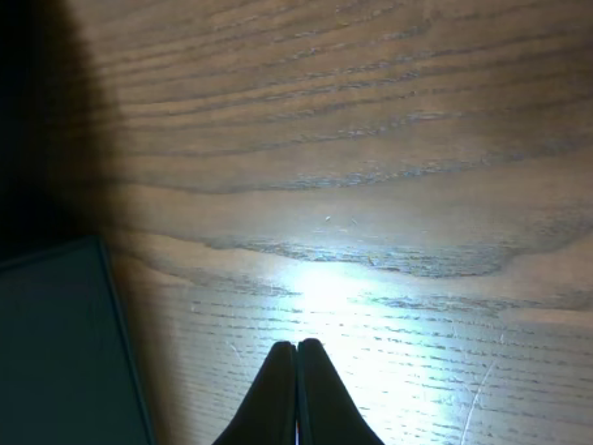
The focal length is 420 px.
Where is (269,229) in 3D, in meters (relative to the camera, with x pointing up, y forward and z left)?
(-0.003, 0.181, 0.012)

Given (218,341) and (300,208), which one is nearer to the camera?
(300,208)

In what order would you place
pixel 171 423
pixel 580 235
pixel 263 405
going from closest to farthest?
pixel 263 405
pixel 580 235
pixel 171 423

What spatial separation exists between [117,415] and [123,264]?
0.083 m

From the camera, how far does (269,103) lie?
166 mm

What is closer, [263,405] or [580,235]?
[263,405]

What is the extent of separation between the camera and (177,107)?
18.6cm

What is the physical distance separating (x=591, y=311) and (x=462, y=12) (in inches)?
4.04

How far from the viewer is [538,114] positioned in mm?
128

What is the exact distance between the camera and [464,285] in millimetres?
150

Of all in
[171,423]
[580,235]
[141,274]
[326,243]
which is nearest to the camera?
[580,235]

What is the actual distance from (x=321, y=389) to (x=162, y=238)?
15.8 centimetres

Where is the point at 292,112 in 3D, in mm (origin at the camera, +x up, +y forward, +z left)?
(42, 163, 2)

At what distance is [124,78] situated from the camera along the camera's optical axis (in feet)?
0.640

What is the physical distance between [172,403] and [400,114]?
199mm

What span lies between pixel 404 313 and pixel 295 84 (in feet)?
0.318

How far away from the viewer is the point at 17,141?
0.241 metres

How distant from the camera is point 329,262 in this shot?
0.172 metres

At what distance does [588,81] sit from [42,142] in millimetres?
252

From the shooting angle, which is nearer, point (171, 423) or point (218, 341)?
point (218, 341)

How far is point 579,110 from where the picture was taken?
0.123 metres

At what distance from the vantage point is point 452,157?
0.464ft

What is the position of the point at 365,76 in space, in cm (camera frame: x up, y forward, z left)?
(5.1, 14.7, -2.4)
